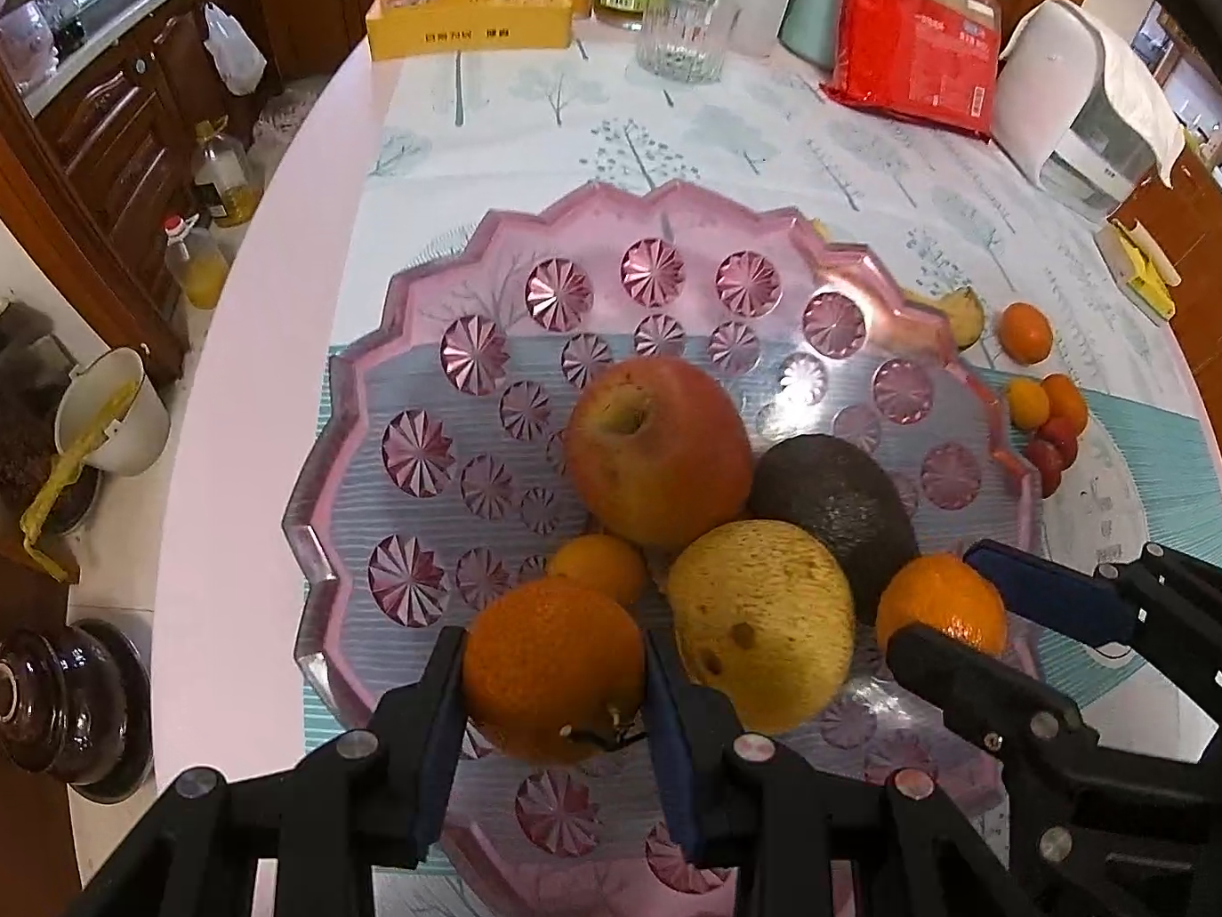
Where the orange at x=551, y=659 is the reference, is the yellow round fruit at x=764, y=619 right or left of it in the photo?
right
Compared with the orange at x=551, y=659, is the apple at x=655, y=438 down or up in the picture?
up
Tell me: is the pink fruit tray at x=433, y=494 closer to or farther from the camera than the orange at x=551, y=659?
farther
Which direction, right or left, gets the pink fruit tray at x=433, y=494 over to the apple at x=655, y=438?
right
